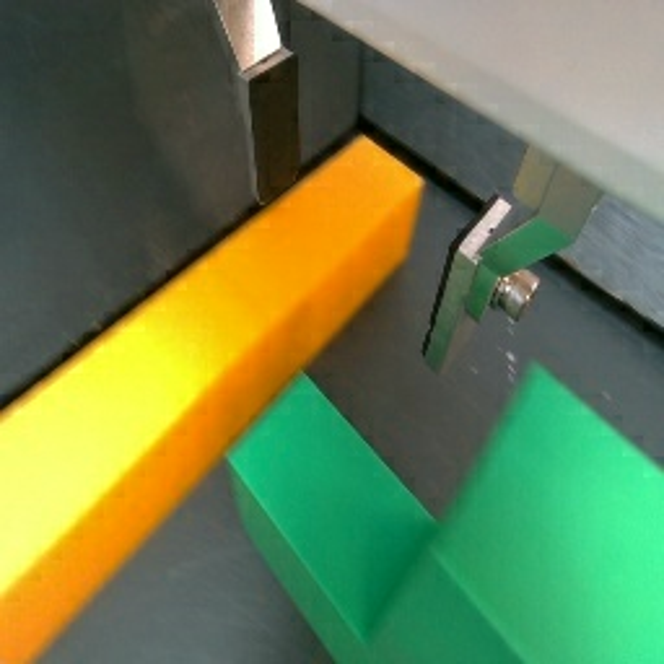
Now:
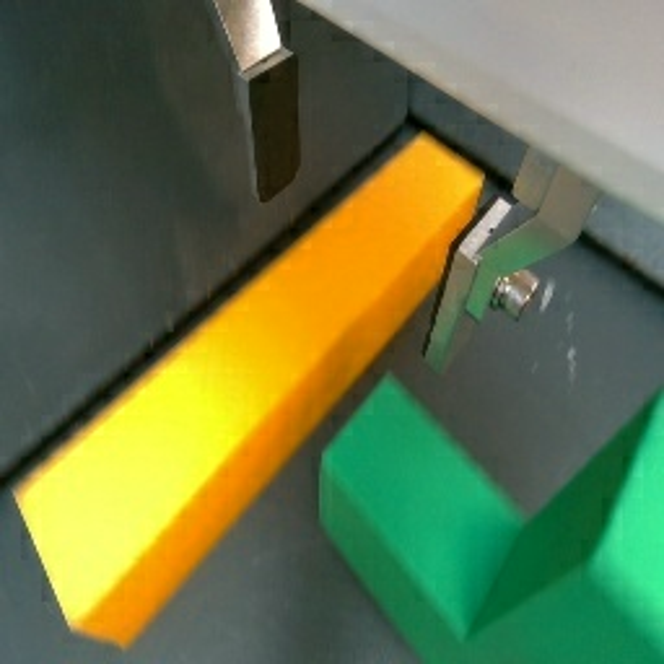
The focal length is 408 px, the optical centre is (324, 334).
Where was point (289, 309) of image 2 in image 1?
[216, 307]
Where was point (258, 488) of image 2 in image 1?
[184, 490]
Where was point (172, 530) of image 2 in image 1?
[78, 533]
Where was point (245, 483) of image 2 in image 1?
[166, 484]
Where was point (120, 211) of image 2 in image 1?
[46, 203]
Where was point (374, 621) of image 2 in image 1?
[297, 623]
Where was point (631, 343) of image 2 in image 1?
[566, 346]
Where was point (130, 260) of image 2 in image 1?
[58, 255]
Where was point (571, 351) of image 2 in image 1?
[509, 353]
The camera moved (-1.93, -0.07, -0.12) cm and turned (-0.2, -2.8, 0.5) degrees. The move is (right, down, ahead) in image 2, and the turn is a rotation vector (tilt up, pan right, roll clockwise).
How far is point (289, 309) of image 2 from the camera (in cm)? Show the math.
Same point in image 1: (216, 307)
Lens distortion: small
Without the rotation = (216, 307) rotated by (0.2, 2.8, -0.5) degrees = (237, 307)
Parallax in x = 237 - 289 = -52 px
Pixels from centre = 237 - 324 = -87 px
Depth = (focal length * move right - pixels from centre * move ahead) / parallax = (408 * (-1.93) - (-87) * (-0.12)) / (-52) = (-787.44 - 10.44) / (-52) = -797.88 / (-52) = 15.3 cm
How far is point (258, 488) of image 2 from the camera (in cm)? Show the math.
Same point in image 1: (184, 490)
Lens distortion: small, but non-square pixels can throw off triangulation
Depth ~ 15.5 cm
